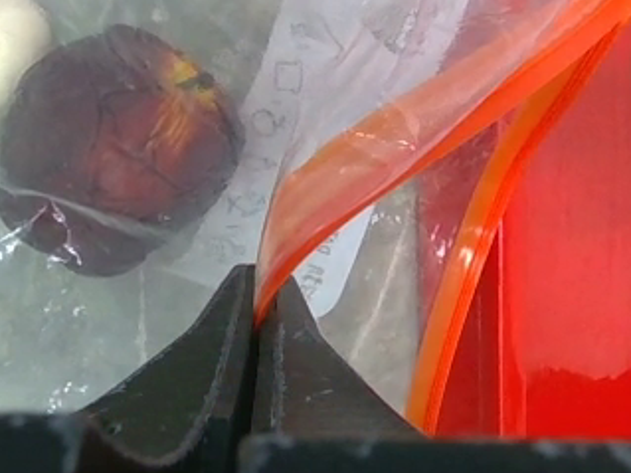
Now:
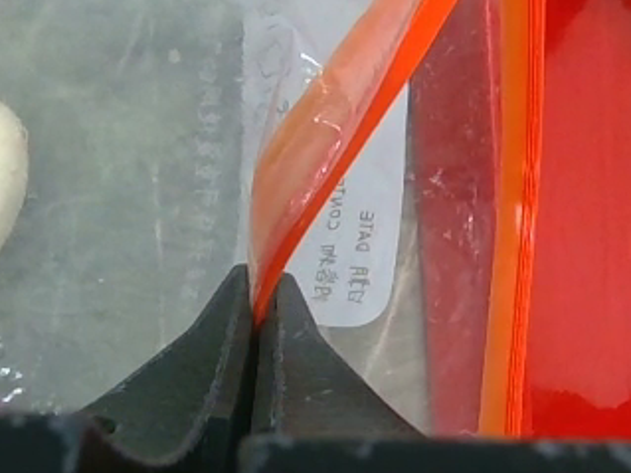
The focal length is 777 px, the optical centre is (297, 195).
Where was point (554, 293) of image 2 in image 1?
[556, 268]
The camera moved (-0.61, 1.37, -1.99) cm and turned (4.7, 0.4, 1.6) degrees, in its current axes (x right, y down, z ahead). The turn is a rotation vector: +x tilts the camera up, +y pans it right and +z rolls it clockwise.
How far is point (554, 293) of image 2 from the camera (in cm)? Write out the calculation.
Match in image 1: (556, 268)
Lens distortion: small
With the camera's turn undone = (556, 268) rotated by (-4.7, -0.4, -1.6) degrees = (556, 325)
Parallax in y = 325 - 293 = 32 px
Pixels from centre = 325 - 195 = 130 px
Depth = (focal length * move down - pixels from centre * move ahead) / parallax = (777 * 1.37 - 130 * (-1.99)) / 32 = (1064.49 - (-258.7)) / 32 = 1323.19 / 32 = 41.3 cm
